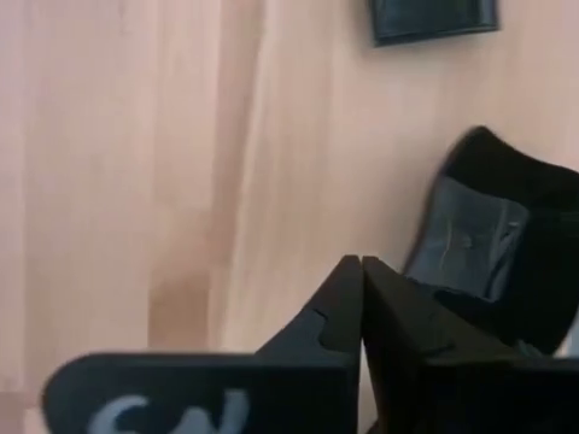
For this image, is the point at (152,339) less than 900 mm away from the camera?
Yep.
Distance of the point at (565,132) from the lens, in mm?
214
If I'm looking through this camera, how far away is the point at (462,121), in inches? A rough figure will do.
8
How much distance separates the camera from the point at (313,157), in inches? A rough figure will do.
8
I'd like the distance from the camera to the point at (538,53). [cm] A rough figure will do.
21
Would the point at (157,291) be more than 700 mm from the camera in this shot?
Nope.
